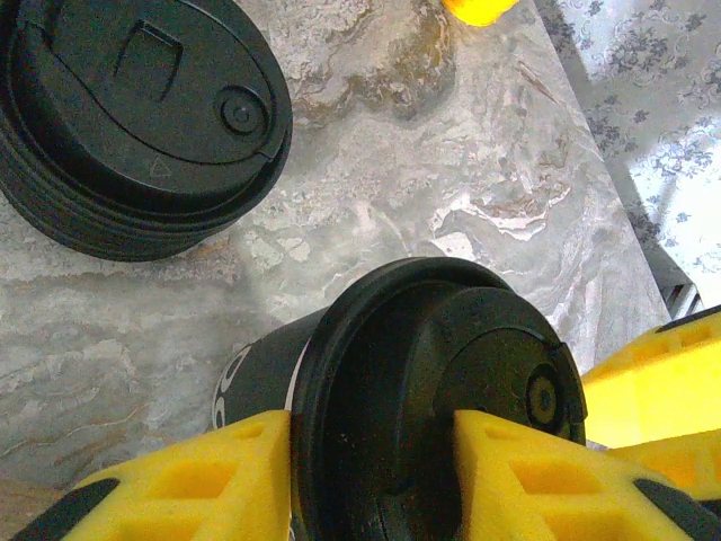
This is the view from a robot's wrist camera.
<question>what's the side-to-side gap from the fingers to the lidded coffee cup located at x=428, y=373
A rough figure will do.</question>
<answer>1 cm right</answer>
